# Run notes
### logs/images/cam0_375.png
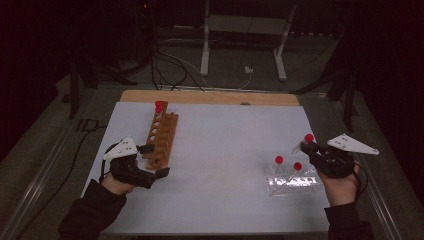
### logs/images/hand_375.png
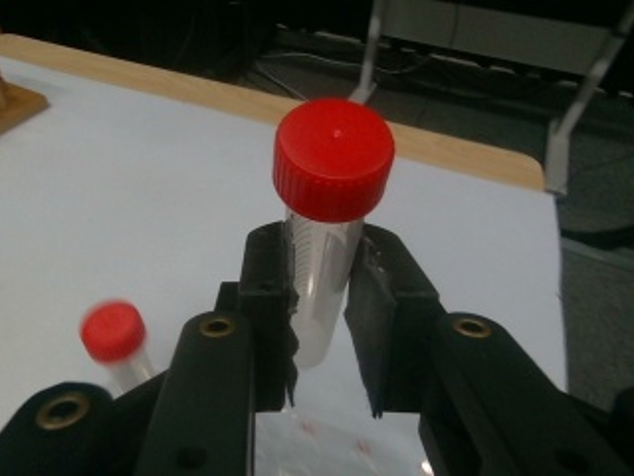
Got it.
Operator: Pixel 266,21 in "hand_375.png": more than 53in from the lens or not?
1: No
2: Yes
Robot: 2
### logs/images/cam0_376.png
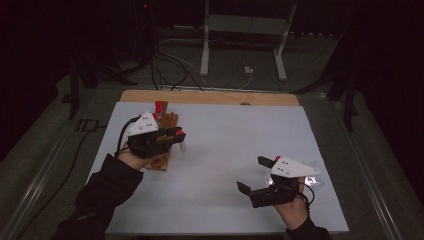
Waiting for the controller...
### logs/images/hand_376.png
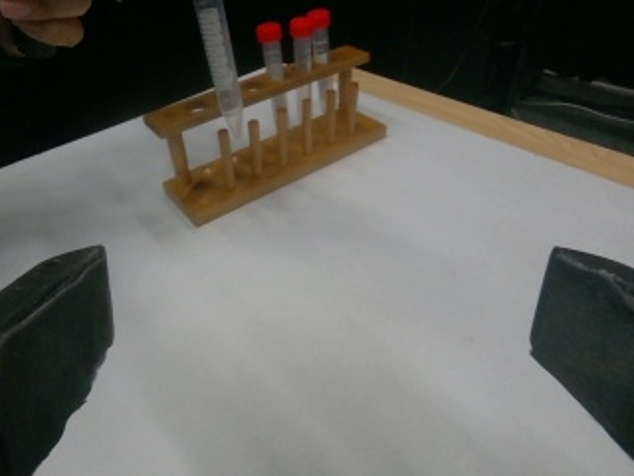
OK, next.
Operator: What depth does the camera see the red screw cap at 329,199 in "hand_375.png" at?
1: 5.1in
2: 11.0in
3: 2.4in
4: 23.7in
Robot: 3
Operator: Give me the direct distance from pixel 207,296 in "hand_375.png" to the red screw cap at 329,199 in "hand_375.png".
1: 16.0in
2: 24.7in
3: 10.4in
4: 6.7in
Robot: 3
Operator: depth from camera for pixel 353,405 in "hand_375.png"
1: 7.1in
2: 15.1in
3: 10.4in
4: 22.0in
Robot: 3
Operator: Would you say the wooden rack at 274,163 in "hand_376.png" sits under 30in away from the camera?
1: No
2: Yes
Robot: 2
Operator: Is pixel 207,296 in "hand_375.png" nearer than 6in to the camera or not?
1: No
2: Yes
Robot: 1
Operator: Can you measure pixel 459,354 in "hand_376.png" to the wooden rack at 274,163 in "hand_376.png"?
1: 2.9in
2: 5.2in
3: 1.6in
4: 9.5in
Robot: 4
